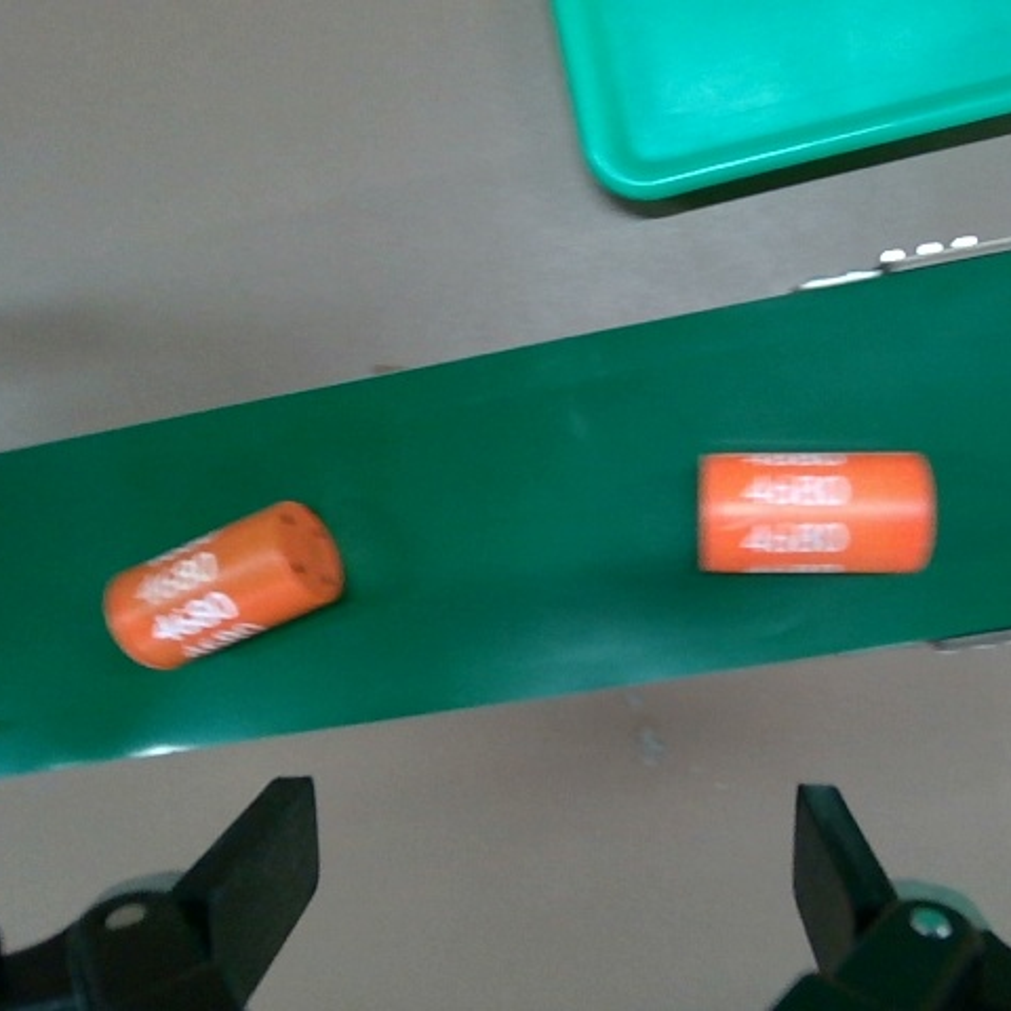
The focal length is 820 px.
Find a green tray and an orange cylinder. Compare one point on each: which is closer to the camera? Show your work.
Green tray: at (698, 93), depth ≈ 37.8 cm
Orange cylinder: at (270, 567), depth ≈ 32.4 cm
Depths: 32.4 < 37.8
Closer: orange cylinder
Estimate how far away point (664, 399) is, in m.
0.330
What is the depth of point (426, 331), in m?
0.406
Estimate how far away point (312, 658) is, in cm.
35.6
